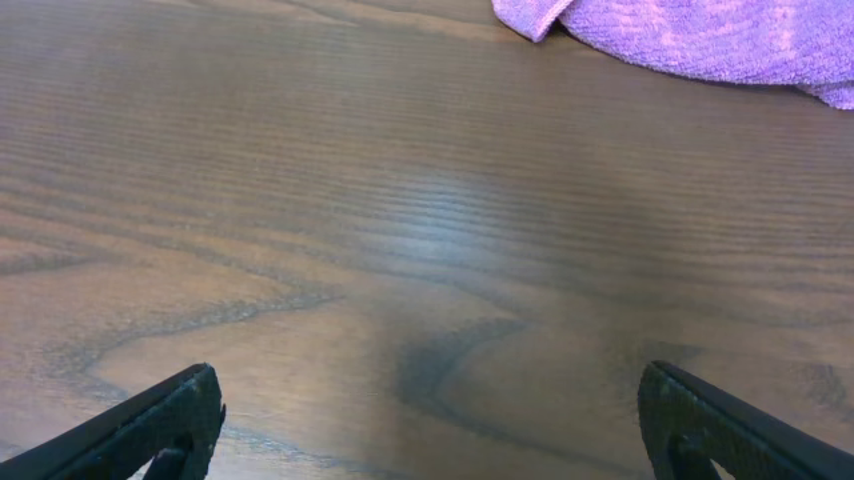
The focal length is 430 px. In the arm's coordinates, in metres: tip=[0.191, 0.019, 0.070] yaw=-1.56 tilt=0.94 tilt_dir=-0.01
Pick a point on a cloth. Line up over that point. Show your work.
Cloth: pixel (757, 42)
Where the gripper would land: (416, 433)
Offset right in the image ~ 0.193 m
Offset up in the image ~ 0.204 m
Image right, in the arm's axes = (cos(yaw), sin(yaw)) = (cos(-1.56), sin(-1.56)) = (0.011, -1.000)
Image up, in the arm's axes = (-sin(yaw), cos(yaw)) = (1.000, 0.011)
Move = offset right * image right + offset up * image up = 0.193 * (0.011, -1.000) + 0.204 * (1.000, 0.011) = (0.206, -0.191) m
New position = tip + move = (0.191, 0.019) + (0.206, -0.191) = (0.397, -0.172) m
Length of the move = sqrt(0.206**2 + (-0.191)**2) = 0.281 m
Lined up before moving (within 0.02 m)? 0.281 >= 0.02, so no
